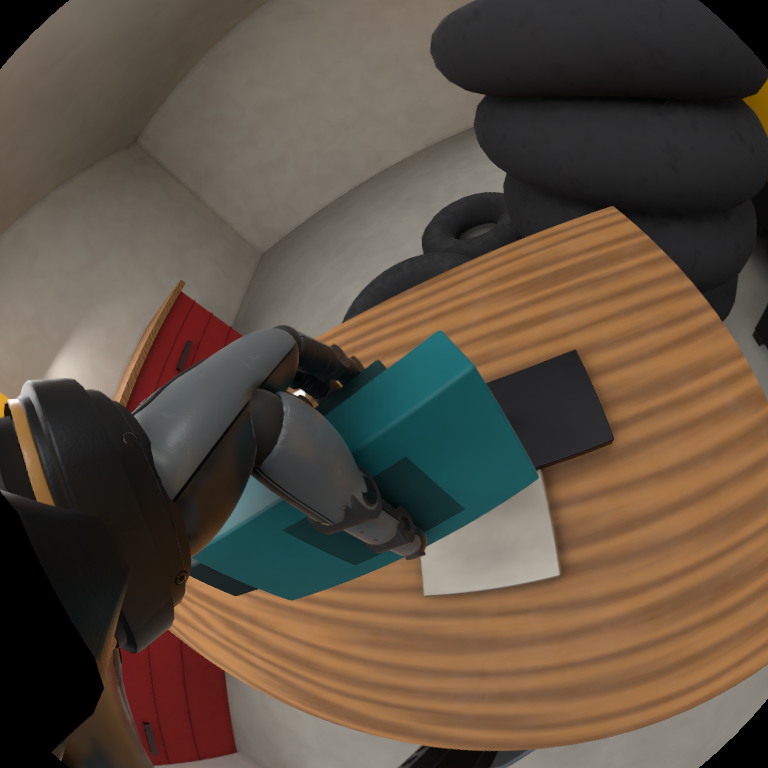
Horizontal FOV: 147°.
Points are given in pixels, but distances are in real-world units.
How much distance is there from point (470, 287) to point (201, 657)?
2621 mm

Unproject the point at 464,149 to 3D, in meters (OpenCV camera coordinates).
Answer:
(0.979, -2.852, 2.768)

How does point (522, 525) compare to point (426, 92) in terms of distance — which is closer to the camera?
point (522, 525)

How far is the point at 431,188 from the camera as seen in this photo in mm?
2601

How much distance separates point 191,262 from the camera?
3.313 meters

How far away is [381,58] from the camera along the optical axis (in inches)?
87.70

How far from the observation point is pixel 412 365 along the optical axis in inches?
5.01

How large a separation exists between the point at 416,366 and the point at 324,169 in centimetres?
485.3

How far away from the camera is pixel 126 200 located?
7.785ft

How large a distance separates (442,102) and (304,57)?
2.003 m

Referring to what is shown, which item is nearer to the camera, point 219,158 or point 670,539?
point 670,539

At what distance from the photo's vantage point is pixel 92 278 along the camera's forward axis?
195.5cm

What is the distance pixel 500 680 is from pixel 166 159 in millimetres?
5952

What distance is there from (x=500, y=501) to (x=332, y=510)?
98 mm

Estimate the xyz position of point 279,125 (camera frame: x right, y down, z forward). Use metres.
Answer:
(-1.480, -3.661, 2.937)

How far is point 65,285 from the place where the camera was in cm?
164.6

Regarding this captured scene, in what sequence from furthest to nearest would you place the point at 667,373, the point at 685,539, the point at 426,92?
the point at 426,92 > the point at 667,373 > the point at 685,539

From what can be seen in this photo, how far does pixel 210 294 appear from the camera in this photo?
138.52 inches

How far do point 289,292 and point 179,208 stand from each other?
8.600 feet

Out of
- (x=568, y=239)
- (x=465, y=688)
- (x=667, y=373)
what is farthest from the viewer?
(x=568, y=239)

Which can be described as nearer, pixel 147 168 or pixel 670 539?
pixel 670 539

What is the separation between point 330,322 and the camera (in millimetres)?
2316

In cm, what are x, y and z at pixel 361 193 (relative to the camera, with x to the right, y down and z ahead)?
(-31.4, -266.1, 359.4)
